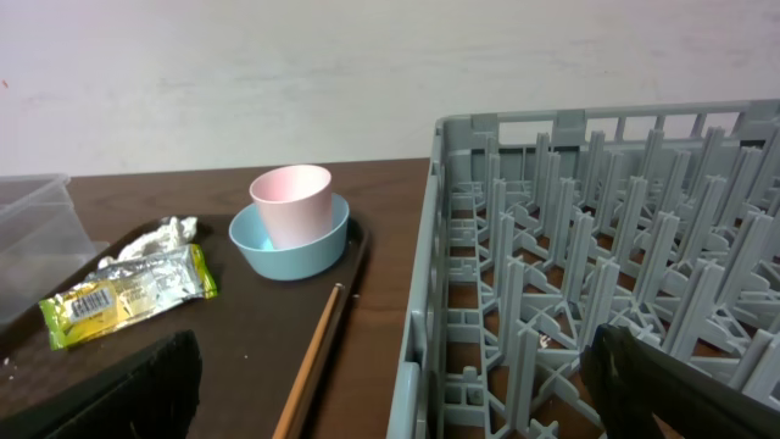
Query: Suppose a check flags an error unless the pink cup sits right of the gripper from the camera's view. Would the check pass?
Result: No.
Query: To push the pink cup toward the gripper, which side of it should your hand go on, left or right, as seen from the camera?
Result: Left.
